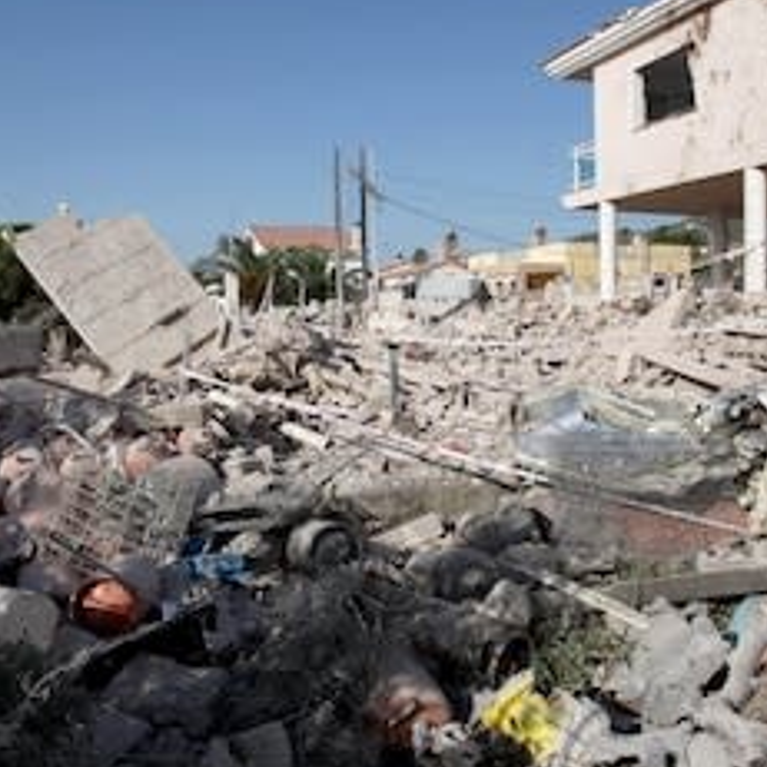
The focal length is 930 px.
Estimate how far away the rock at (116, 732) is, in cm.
338.2
